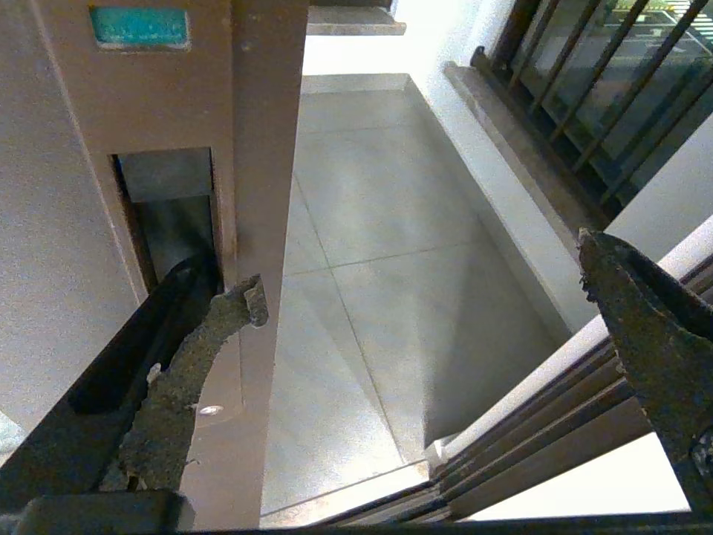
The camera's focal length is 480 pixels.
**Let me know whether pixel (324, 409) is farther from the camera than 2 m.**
no

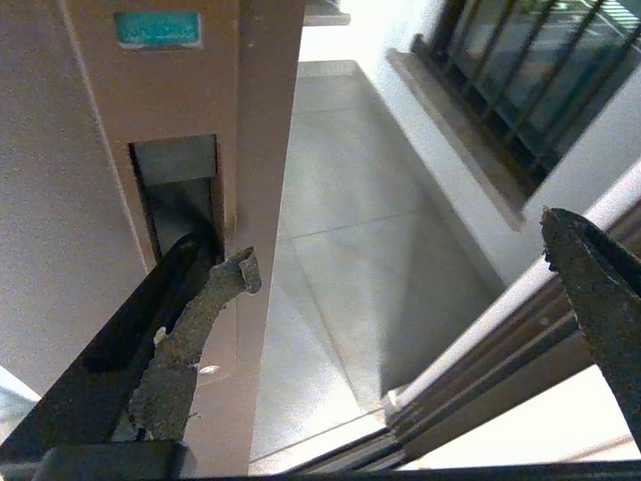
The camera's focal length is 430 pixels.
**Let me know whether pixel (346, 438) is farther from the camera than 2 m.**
no

